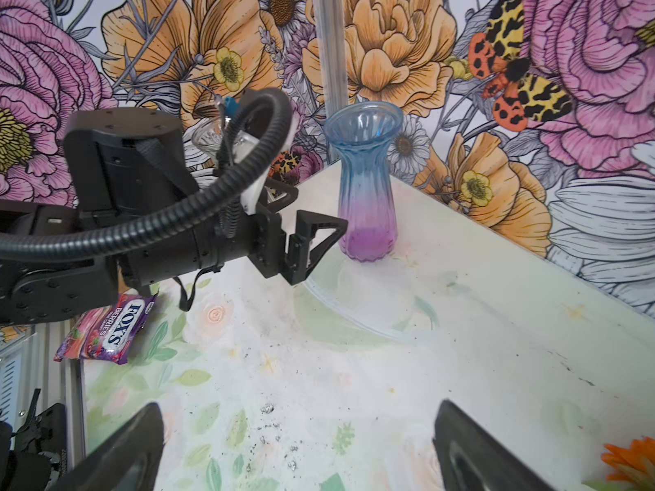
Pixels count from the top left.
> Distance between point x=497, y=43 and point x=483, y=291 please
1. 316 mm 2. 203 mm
1.
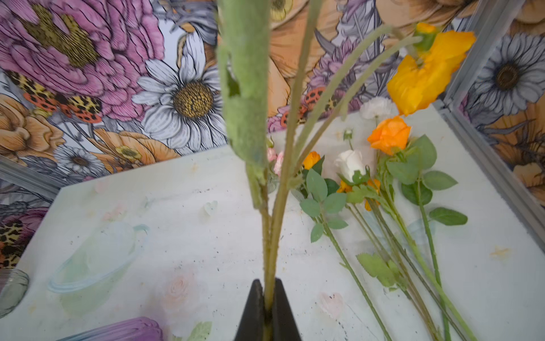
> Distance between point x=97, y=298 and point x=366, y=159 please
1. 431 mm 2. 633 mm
2.
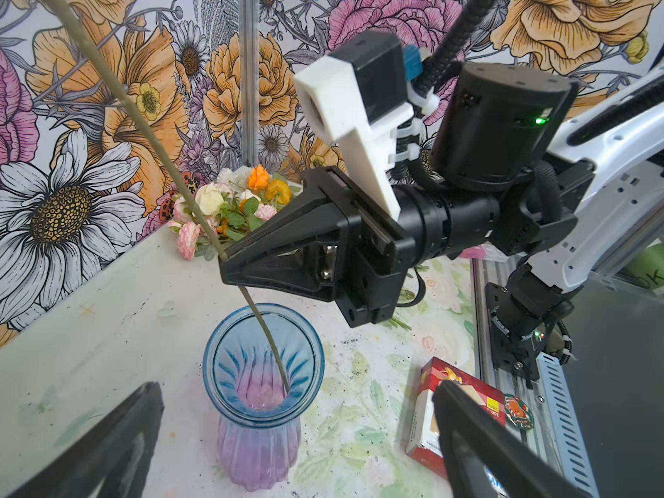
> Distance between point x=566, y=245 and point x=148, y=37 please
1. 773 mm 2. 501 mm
1.
